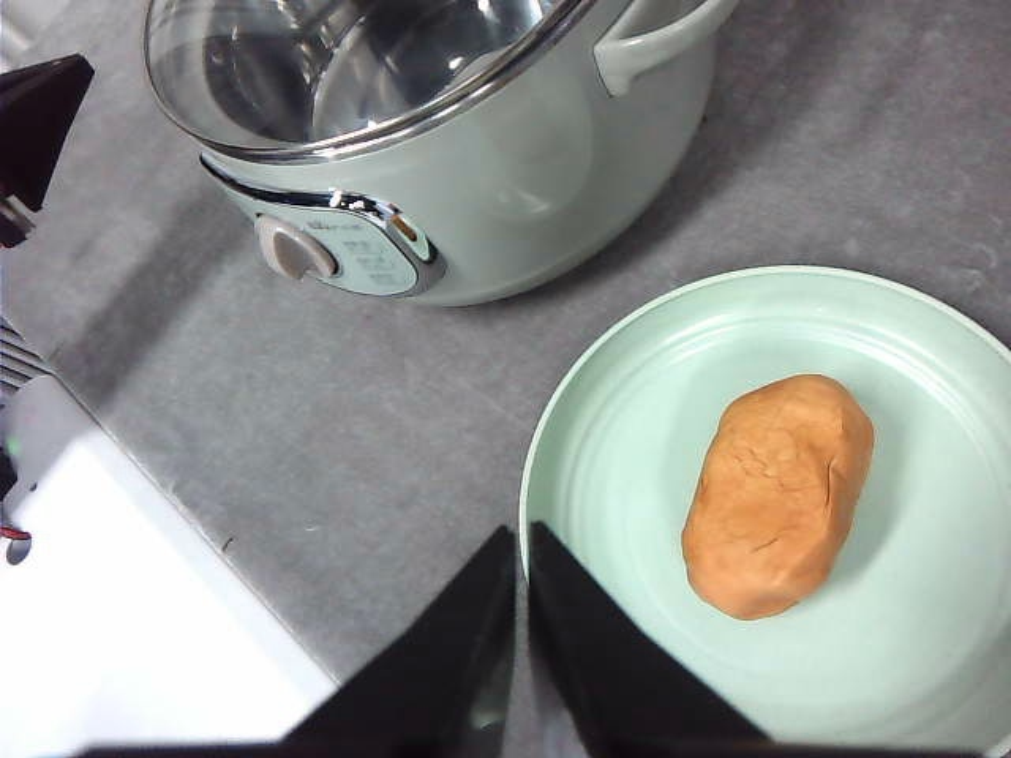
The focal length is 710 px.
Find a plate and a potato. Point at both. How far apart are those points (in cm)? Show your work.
Plate: at (893, 656), depth ≈ 25.2 cm
Potato: at (787, 458), depth ≈ 23.7 cm
Offset across the image ≈ 8.3 cm
Depth offset = 25.2 - 23.7 = 1.5 cm
Straight-line distance = sqrt(offset across the image^2 + depth offset^2) = sqrt(8.3^2 + 1.5^2) = 8.4 cm
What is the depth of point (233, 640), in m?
0.352
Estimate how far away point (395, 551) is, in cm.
34.0
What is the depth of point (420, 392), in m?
0.370
